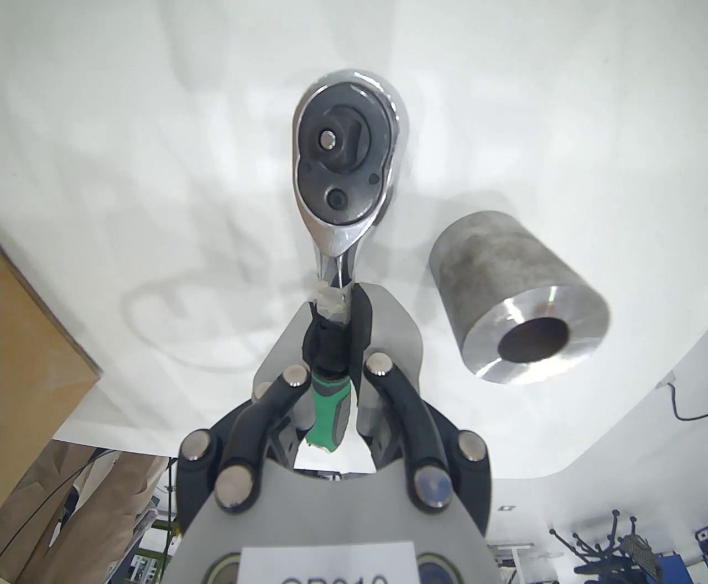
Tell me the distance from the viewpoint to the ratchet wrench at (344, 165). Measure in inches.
3 in
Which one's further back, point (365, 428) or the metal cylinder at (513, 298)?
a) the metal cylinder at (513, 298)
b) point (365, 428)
b
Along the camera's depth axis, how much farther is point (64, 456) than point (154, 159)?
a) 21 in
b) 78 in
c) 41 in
a
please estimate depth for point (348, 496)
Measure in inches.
2 in
